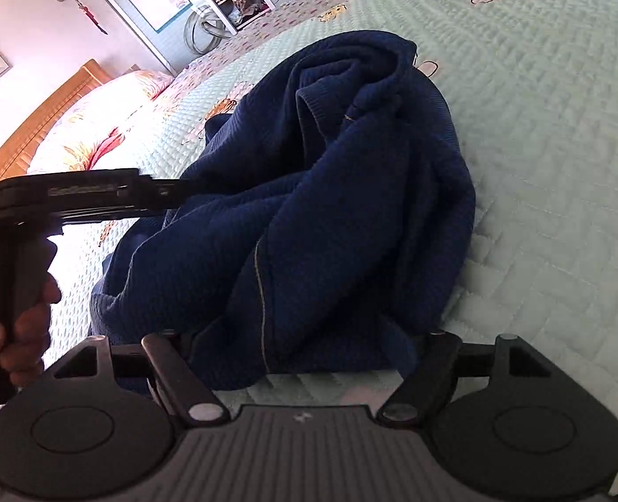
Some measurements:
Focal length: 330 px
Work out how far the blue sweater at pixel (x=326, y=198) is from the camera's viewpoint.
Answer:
4.9 in
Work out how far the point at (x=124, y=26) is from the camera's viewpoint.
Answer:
73.5 in
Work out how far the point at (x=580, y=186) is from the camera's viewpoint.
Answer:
5.1 in
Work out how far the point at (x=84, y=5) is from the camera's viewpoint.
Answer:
58.4 in
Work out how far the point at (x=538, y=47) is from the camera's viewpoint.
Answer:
7.9 in
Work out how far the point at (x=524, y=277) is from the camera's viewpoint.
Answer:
5.0 in
